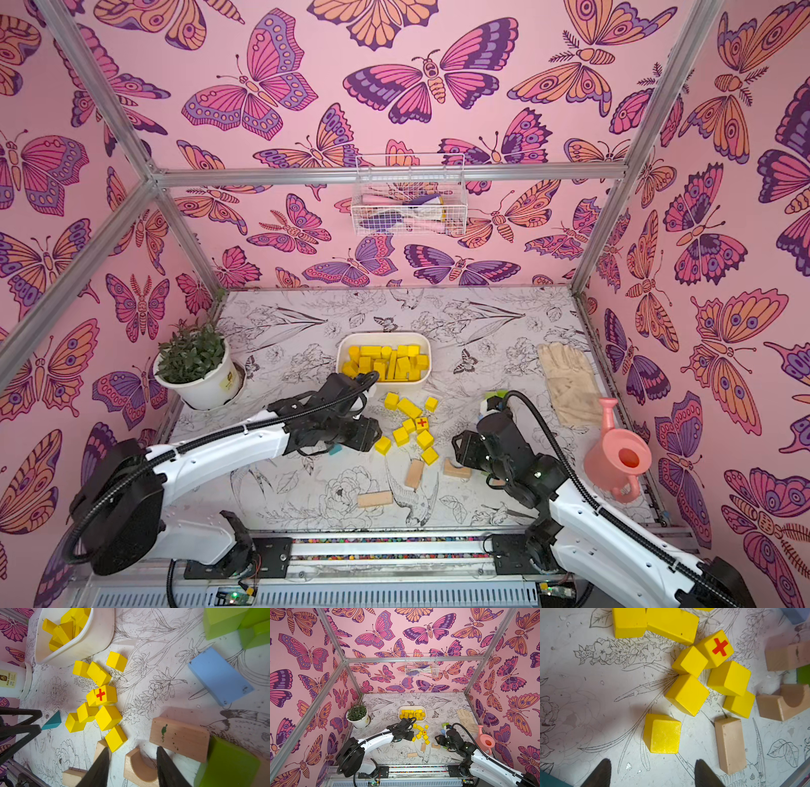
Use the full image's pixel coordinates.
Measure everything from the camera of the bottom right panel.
Operator: How far should you strafe to line up with the red cross at pixel [719, 647]? I need it in cm.
Robot: Right by 7.1 centimetres.
Operator: How far should you strafe to line up with the single yellow cube at pixel [663, 735]? I need it in cm.
Robot: Right by 0.9 centimetres.
Operator: How far back from the lens is the single yellow cube at pixel [663, 735]? I need it in cm.
Robot: 14.1 centimetres.
Operator: By how much should the gripper move forward to bring its tips level with the red cross at pixel [719, 647]? I need it in cm.
Robot: 9.9 centimetres.
